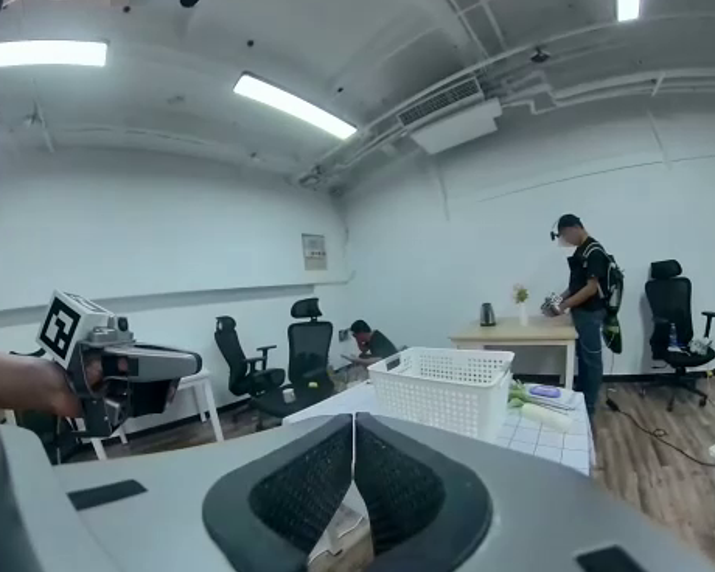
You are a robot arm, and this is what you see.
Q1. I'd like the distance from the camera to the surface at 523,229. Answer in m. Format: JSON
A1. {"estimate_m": 2.24}

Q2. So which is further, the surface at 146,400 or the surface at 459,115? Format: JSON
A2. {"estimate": "surface at 459,115"}

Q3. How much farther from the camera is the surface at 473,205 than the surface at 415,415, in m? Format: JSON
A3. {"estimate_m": 2.07}

